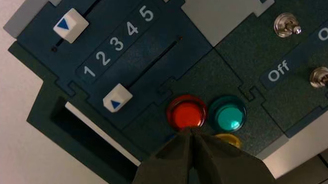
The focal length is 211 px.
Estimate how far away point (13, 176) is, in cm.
28.7
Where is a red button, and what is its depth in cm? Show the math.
Location: (186, 113)
Edges: (166, 115), (206, 107)
Apparent size = sqrt((206 - 166)**2 + (115 - 107)**2) = 41 px
Physical size ~ 3.2 cm
Distance = focal length * physical size / apparent size = 211 * 3.2 / 41 = 16.5 cm
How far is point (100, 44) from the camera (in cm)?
15.0
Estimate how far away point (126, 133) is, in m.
0.17
